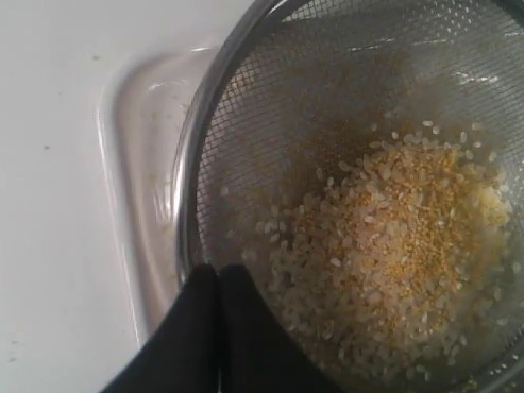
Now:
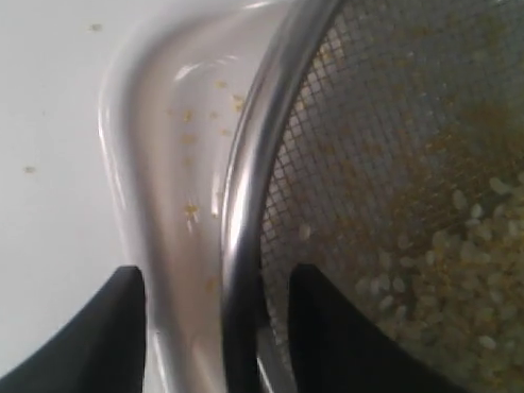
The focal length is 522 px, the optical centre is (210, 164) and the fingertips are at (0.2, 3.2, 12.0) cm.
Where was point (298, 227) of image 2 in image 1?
[220, 187]
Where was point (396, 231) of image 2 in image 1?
[282, 192]
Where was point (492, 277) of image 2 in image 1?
[338, 221]
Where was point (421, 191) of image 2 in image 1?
[299, 170]
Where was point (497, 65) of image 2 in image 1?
[346, 94]
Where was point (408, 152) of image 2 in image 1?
[292, 146]
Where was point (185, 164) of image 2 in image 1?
[150, 148]
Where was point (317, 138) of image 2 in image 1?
[234, 132]
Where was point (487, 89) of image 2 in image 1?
[341, 109]
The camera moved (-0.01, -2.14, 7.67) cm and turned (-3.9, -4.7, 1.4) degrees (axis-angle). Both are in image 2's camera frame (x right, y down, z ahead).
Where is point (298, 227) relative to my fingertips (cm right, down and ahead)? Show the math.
Match in image 1: (220, 187)
Lens distortion: small
Corrected for the turn = (220, 187) rotated by (3.9, 4.7, -1.4) degrees = (263, 151)
Shift in y = 151 - 227 = -76 px
Pixels from centre = 151 - 164 = -13 px
Depth = (focal length * move down - pixels from centre * move ahead) / shift = (522 * (-2.14) - (-13) * 7.67) / (-76) = (-1117.08 - (-99.71)) / (-76) = -1017.37 / (-76) = 13.4 cm
Right of the camera = (x - centre x) * depth / focal length = (298 - 210) * 13.4 / 522 = 2.3 cm
Down from the camera = (y - centre y) * depth / focal length = (227 - 164) * 13.4 / 522 = 1.6 cm
Offset = (right, down, depth) - fingertips = (2.3, 1.6, 13.4) - (0.2, 3.2, 12.0) = (2.1, -1.6, 1.4) cm
Between the fingers? no
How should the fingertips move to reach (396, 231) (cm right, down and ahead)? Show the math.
Match in image 1: (282, 192)
Lens distortion: small
Corrected for the turn = (282, 192) rotated by (3.9, 4.7, -1.4) degrees = (326, 154)
Shift in y = 154 - 231 = -77 px
Pixels from centre = 154 - 164 = -10 px
Depth = (focal length * move down - pixels from centre * move ahead) / shift = (522 * (-2.14) - (-10) * 7.67) / (-77) = (-1117.08 - (-76.7)) / (-77) = -1040.38 / (-77) = 13.5 cm
Right of the camera = (x - centre x) * depth / focal length = (396 - 210) * 13.5 / 522 = 4.8 cm
Down from the camera = (y - centre y) * depth / focal length = (231 - 164) * 13.5 / 522 = 1.7 cm
Offset = (right, down, depth) - fingertips = (4.8, 1.7, 13.5) - (0.2, 3.2, 12.0) = (4.6, -1.5, 1.5) cm
Between the fingers? no
